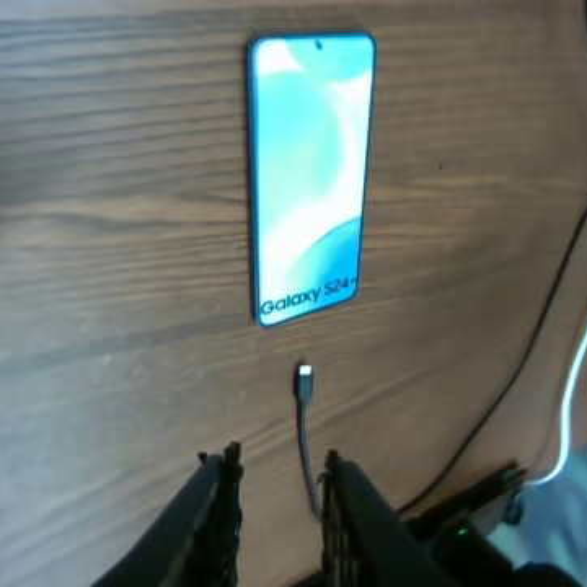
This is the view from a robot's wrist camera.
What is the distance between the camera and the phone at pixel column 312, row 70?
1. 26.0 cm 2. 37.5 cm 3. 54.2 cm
1.

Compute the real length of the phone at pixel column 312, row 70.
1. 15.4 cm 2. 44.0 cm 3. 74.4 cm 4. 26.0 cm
1.

